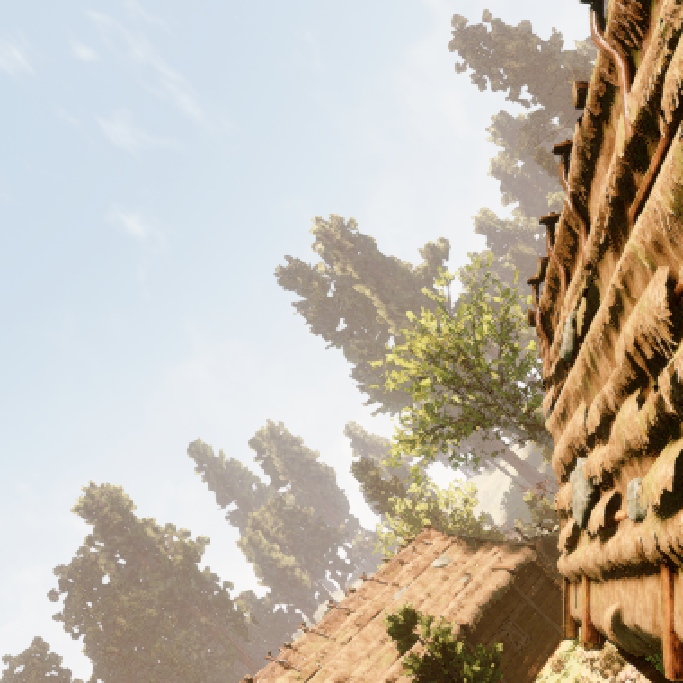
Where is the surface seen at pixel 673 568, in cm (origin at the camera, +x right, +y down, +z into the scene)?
(302, 207, 483)

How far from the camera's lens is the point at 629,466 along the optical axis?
610cm

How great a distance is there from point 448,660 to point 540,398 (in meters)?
14.9

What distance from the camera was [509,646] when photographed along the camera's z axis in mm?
22185

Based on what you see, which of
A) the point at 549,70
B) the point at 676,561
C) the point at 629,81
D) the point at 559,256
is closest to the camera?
the point at 676,561

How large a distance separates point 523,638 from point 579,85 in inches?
892

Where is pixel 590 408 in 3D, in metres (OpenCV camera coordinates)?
(3.38, 0.93, 7.44)

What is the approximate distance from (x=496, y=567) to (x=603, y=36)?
23.6 meters

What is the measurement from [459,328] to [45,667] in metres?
70.0

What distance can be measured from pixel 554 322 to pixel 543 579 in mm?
19185

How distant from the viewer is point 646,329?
4992 mm

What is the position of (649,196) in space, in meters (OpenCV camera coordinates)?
(2.72, -1.25, 4.92)

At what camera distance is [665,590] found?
4.80 metres

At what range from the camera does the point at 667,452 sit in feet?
15.4

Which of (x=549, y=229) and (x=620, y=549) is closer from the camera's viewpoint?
(x=620, y=549)

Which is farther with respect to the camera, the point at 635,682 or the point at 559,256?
the point at 635,682

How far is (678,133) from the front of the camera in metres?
4.20

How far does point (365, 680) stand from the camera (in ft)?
67.1

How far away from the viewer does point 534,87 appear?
77.8m

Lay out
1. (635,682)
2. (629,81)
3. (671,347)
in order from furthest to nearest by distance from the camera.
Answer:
1. (635,682)
2. (629,81)
3. (671,347)

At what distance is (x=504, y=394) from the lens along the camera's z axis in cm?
2944

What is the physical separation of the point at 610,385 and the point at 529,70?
83242 mm
